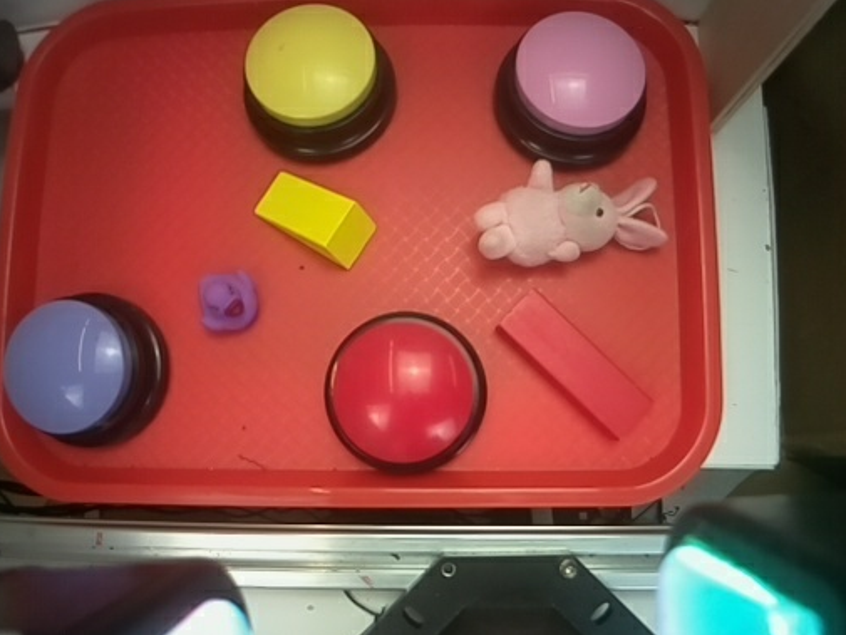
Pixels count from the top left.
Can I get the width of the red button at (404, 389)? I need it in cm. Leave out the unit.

8.4

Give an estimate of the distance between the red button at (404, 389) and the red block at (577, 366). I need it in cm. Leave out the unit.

9.7

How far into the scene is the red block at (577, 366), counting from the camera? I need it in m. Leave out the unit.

0.304

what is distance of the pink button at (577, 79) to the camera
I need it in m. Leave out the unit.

0.288

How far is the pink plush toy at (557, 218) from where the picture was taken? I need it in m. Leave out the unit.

0.301

